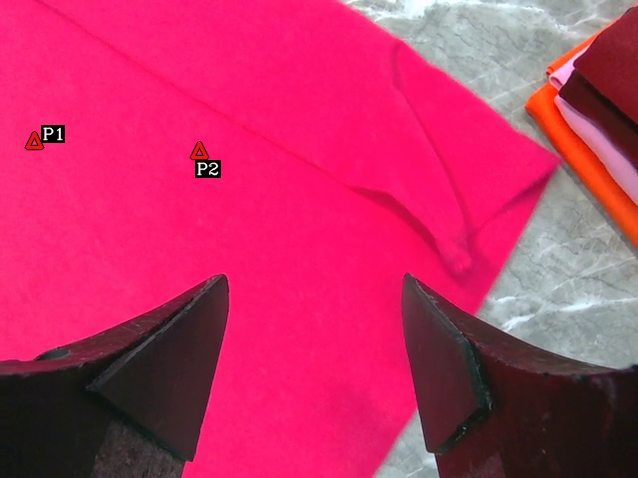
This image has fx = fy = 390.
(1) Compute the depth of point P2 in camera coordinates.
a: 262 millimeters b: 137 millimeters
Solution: a
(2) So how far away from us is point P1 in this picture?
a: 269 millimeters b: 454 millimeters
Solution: a
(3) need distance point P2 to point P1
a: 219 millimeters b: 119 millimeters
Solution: b
